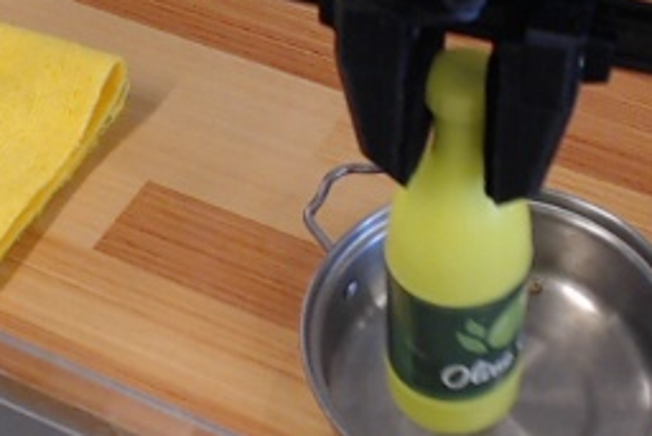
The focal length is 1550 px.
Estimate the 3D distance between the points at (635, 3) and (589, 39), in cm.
1.6
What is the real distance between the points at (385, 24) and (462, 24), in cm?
1.7
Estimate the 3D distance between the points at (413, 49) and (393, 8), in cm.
2.4
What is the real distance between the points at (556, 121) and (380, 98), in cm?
3.5
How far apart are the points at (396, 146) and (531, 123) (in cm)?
3.2
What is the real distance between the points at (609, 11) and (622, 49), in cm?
0.8
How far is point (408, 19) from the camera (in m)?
0.292
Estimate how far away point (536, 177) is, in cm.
31.0
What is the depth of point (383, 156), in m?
0.320
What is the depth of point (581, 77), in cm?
28.6
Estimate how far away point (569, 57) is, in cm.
28.2
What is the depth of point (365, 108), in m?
0.309
